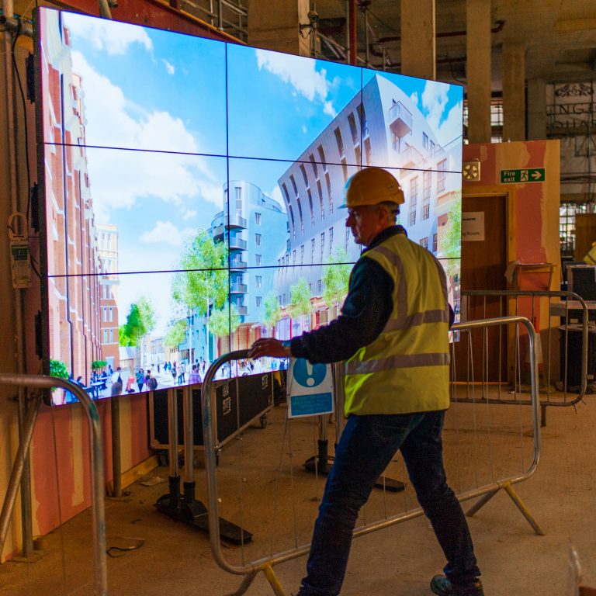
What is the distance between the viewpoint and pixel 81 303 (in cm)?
360

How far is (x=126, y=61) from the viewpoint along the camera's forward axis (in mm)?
3701

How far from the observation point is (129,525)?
14.1 ft

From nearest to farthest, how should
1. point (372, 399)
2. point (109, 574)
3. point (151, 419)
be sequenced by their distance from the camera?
point (372, 399) → point (109, 574) → point (151, 419)

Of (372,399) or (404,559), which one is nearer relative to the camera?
(372,399)

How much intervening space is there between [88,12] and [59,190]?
5.51 ft

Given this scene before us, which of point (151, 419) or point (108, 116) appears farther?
point (151, 419)

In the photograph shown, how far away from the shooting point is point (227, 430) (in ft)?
18.5

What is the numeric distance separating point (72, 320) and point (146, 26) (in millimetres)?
1614

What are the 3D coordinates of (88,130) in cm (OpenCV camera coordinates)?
(-106, -84, 358)

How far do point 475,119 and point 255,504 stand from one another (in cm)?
756

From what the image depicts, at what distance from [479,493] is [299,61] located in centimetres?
294

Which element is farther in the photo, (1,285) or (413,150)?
(413,150)

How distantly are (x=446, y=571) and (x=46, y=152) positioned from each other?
2676 mm

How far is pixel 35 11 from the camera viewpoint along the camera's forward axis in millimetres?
3295

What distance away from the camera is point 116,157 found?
3.71 metres

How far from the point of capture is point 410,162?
5.43 metres

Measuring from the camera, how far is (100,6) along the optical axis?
13.7 feet

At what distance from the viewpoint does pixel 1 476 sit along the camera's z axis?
3.69 m

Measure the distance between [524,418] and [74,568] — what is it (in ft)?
15.6

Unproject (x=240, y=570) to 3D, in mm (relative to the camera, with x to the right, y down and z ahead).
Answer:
(-252, 1188, 3100)

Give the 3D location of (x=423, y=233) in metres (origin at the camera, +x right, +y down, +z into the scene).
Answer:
(0.99, -0.51, 5.62)

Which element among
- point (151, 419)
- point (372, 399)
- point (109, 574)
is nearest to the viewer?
point (372, 399)
